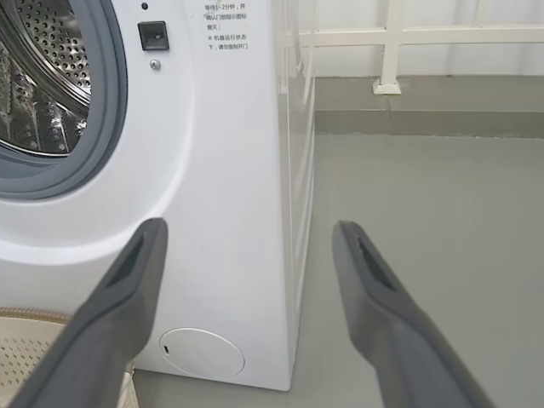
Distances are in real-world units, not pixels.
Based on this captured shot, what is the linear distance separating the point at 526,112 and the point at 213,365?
917 millimetres

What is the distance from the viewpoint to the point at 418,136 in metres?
1.07

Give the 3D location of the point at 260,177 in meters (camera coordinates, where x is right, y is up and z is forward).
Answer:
(-0.010, 0.021, 0.343)

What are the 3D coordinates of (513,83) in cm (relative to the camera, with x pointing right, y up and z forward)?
(63.9, 31.9, 114.0)

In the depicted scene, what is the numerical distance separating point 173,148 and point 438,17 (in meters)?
0.96

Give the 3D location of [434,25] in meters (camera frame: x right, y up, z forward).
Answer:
(0.414, 0.453, 1.071)

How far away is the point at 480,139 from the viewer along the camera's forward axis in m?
1.05

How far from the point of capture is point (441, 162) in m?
0.97

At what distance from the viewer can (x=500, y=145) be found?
1017mm

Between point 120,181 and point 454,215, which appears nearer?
point 120,181

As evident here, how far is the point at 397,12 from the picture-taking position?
0.99 meters

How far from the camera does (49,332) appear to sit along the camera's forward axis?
499 mm

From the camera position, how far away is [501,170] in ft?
3.06

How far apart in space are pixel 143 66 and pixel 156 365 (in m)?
0.39

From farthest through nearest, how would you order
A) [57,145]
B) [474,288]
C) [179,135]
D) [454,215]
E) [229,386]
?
[454,215] > [474,288] > [229,386] > [57,145] > [179,135]

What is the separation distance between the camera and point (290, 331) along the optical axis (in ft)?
1.58

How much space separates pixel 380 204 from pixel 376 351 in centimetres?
79.4

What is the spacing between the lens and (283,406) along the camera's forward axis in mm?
540

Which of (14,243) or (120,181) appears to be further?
(14,243)

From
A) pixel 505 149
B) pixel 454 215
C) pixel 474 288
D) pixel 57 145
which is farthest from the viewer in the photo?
pixel 505 149

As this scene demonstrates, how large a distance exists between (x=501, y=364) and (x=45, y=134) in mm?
615

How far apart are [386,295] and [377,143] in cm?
101.3
